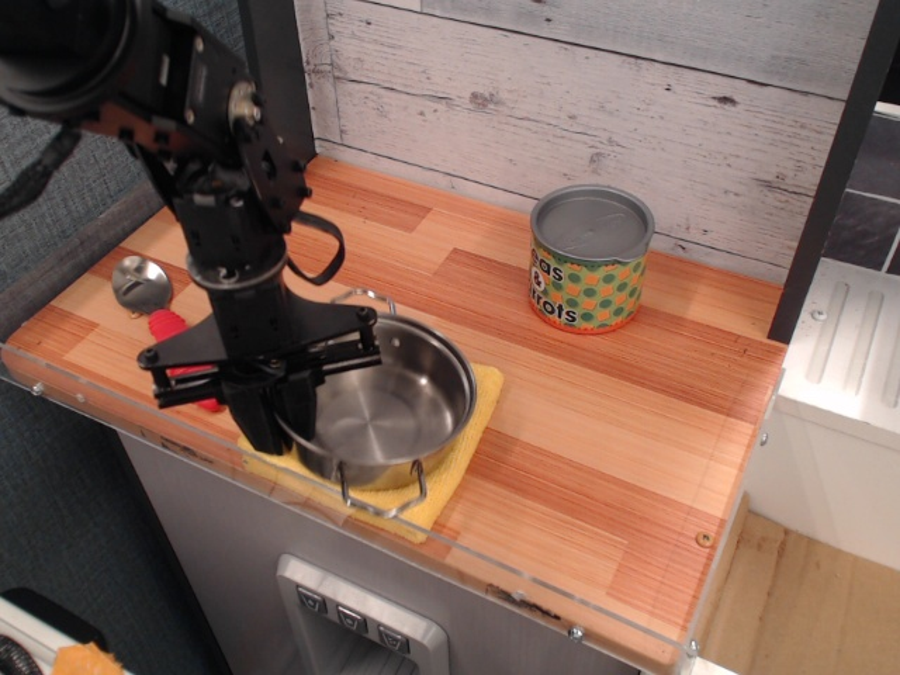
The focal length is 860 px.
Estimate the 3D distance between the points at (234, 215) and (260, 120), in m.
0.04
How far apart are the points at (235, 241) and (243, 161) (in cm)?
3.2
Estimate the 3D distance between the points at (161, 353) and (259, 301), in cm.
5.5
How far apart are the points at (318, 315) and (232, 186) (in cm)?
8.2
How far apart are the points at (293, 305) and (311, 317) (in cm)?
1.2
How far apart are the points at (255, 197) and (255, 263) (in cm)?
2.6
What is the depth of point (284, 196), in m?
0.33
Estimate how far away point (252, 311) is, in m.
0.35
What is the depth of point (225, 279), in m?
0.33
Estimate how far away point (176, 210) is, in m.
0.33
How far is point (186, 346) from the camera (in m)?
0.37
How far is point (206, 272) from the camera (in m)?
0.34
